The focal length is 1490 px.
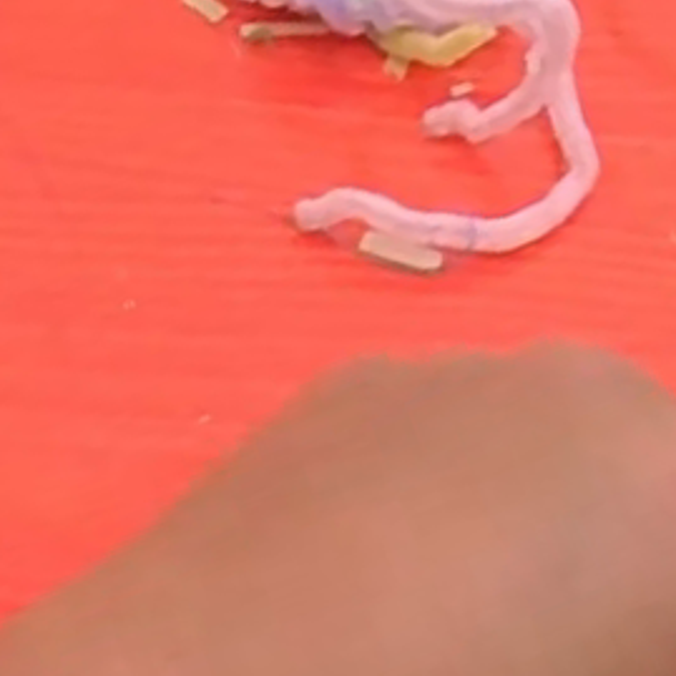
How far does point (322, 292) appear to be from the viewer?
1.032ft

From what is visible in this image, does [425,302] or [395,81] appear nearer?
[425,302]

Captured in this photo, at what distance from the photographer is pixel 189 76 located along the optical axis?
0.352 m

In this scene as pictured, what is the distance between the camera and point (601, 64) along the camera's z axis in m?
0.366

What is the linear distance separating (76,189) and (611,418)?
0.615ft

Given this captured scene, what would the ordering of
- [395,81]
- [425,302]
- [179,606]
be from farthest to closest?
[395,81] > [425,302] > [179,606]

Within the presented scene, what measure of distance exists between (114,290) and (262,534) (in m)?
0.150

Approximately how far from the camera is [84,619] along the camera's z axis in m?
0.168

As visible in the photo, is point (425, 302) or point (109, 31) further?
point (109, 31)

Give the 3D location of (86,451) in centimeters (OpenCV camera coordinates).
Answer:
(-5.0, 2.2, 29.2)

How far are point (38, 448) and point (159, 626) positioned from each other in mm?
135

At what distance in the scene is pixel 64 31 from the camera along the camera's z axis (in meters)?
0.359

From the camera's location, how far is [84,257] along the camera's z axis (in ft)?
1.043

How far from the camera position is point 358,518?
168 millimetres

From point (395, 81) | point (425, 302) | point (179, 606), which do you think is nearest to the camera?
point (179, 606)

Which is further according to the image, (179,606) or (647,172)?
(647,172)

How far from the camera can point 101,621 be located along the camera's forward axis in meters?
0.167

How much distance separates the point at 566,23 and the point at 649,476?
17.0 cm

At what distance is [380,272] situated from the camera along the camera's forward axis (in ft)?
1.062

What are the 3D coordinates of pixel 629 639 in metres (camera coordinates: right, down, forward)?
(0.030, 0.032, 0.159)

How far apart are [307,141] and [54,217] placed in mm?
61

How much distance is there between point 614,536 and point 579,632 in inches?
0.43

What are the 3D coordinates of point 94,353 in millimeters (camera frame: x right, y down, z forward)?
(-50, 3, 304)
